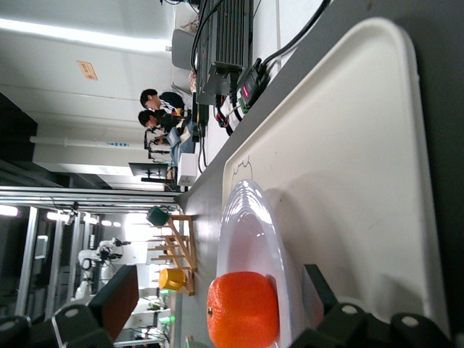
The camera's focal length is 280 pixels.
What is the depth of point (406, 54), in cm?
12.2
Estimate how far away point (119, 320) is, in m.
0.128
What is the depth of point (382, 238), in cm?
13.7
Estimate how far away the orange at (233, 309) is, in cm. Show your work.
Physical span ≈ 6.3 cm
Edges: (206, 309), (278, 309)
Span in the image = 278 - 206 = 72 px
Distance = focal length · physical span / span in the image = 280 · 6.3 / 72 = 24.5 cm
